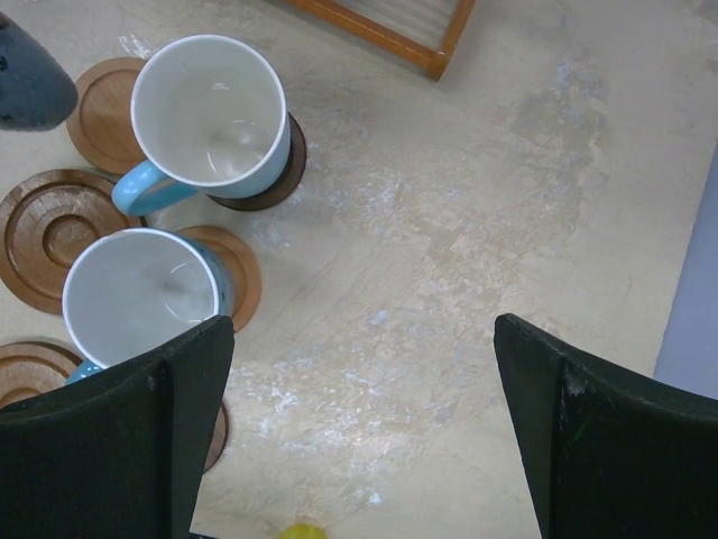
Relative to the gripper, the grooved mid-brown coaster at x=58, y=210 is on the left.
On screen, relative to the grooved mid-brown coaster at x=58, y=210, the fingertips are lower.
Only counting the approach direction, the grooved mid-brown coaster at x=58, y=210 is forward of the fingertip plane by 160 mm.
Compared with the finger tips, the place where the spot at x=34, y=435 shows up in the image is lower.
